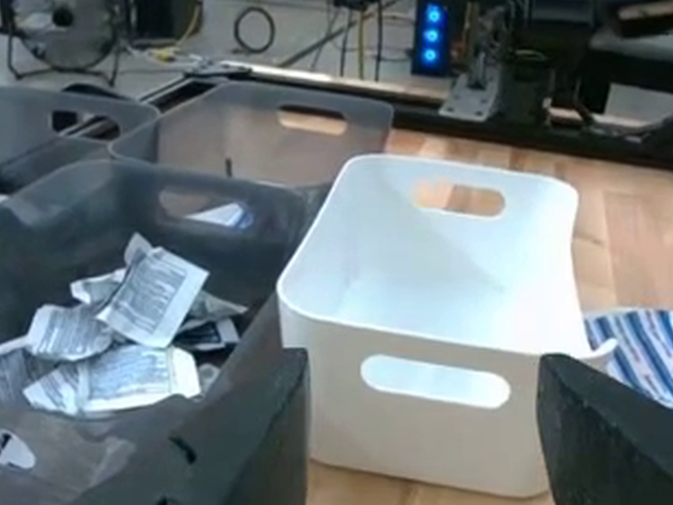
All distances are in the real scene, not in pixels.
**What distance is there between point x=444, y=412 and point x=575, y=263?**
273mm.

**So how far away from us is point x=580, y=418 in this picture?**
87mm.

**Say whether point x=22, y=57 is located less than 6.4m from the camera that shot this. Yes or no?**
Yes.

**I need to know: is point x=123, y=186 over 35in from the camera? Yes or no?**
No.

